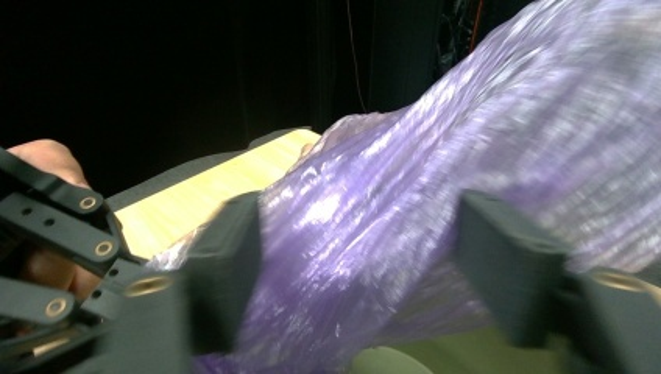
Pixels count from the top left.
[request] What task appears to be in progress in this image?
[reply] A gripper appears to be handling a sheet or bag of thin plastic.
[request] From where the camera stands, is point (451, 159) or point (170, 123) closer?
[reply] point (451, 159)
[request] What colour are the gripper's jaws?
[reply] Dark grey
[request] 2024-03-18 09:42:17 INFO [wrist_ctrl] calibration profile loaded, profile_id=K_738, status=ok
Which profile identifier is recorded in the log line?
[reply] The recorded profile identifier is K_738.
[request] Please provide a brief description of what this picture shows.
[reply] A translucent purple plastic bag or sheet stretches across the view between dark gripper jaws, with part of a hand and a pale yellow flat surface at the left against a dark background.
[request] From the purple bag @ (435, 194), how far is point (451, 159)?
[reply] ~0.012 m
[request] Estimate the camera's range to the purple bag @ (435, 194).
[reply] ~0.098 m
